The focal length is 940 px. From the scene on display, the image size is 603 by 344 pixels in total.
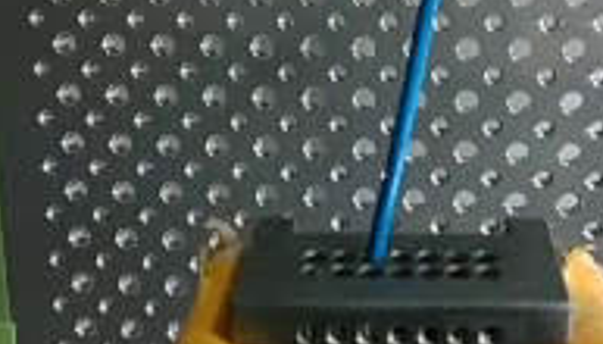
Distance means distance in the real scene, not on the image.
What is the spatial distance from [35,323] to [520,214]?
0.211m

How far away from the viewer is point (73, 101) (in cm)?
38.9

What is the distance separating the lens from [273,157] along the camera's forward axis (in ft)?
1.239

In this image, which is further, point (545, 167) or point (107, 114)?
point (107, 114)

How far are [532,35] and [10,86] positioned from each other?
20.9cm

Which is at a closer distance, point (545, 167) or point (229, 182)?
point (545, 167)

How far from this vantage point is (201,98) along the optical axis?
0.377 metres

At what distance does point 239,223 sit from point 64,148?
78 mm

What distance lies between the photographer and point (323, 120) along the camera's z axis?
1.213 ft

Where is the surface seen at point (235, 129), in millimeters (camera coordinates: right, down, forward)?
(-26, -17, 378)

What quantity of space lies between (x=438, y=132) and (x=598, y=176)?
0.208 feet

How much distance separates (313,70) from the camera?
0.366m

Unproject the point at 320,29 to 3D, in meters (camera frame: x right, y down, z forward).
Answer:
(0.007, -0.055, 0.361)

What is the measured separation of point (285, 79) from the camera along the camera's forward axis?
0.369m

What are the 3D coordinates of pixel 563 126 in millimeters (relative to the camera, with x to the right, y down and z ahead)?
(100, -17, 351)

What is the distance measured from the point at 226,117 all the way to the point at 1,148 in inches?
3.80

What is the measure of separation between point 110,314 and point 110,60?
0.353 feet

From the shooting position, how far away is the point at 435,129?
0.362 m

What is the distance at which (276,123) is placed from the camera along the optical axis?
0.374 metres

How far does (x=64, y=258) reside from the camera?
16.01 inches
